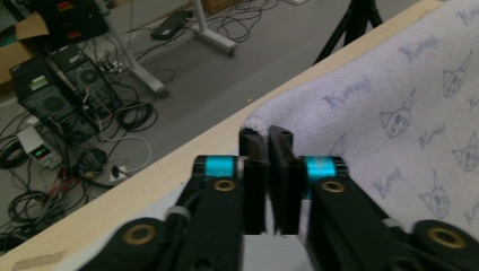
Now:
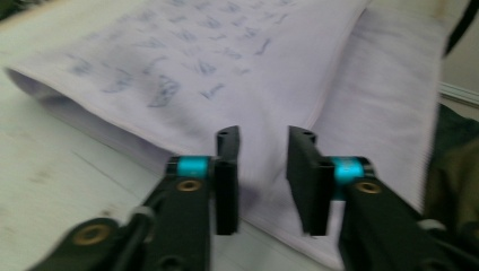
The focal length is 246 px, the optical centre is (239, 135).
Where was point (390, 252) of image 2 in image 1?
on the gripper
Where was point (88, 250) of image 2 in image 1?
on the gripper
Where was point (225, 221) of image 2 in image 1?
on the gripper
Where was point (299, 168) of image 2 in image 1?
on the gripper
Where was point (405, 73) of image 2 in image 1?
out of view
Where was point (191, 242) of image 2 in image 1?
on the gripper
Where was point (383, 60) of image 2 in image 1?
out of view
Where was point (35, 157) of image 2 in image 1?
out of view
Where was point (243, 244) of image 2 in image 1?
out of view
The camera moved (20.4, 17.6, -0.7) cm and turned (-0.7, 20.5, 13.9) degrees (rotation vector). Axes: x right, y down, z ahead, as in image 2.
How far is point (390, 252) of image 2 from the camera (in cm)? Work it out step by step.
In image 1: it moves with the camera, so can't triangulate
Depth by eye ≈ 5.0 cm
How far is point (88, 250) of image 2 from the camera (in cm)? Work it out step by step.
In image 1: it moves with the camera, so can't triangulate
Depth by eye ≈ 5.1 cm
